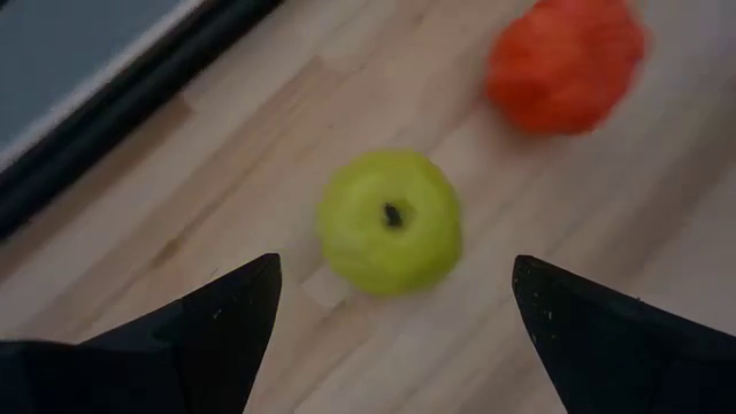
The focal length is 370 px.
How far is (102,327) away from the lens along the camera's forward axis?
206mm

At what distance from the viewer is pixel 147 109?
0.703 feet

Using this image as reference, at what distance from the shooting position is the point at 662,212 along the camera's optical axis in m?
0.237

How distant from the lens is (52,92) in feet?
0.690

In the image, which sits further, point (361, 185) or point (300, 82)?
point (300, 82)

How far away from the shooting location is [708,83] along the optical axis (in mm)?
249

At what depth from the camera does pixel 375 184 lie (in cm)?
16.2

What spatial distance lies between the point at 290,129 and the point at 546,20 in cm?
14.8

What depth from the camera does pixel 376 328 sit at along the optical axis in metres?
0.217

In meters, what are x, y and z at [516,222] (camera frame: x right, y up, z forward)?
(0.090, -0.008, 0.229)

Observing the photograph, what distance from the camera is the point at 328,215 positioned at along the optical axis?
0.168 metres

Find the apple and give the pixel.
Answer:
(389, 221)

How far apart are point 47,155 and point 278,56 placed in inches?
5.42

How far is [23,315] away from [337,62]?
0.228 m

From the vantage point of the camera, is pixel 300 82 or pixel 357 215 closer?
pixel 357 215

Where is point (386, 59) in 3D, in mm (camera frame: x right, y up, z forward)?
(10, 95, 234)

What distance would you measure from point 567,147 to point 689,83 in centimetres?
10.0
